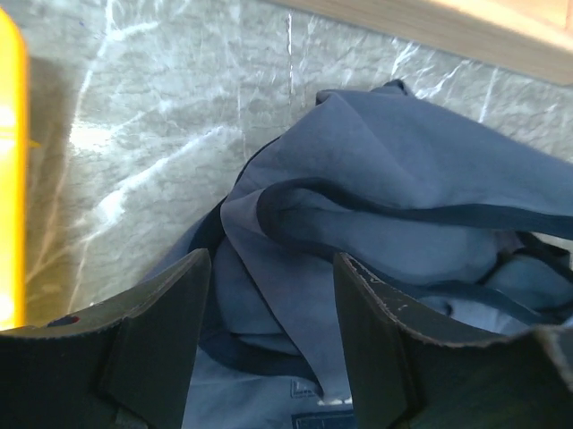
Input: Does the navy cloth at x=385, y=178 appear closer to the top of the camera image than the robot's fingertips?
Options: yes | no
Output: yes
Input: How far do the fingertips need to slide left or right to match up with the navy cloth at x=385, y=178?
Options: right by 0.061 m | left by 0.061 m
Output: right by 0.061 m
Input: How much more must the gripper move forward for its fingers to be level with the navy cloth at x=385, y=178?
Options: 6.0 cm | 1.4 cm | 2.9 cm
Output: 6.0 cm
